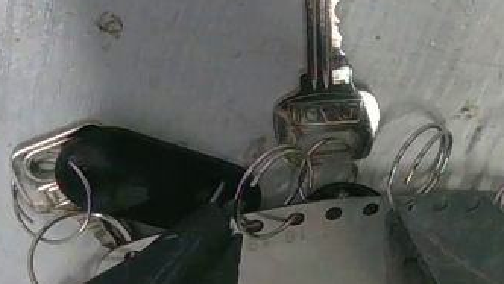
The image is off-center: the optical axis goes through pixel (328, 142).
so where's the black-tagged key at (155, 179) relative to the camera? x, y, z please, in cm, axes x right, y down, z forward. (-4.0, 0.9, 15.1)
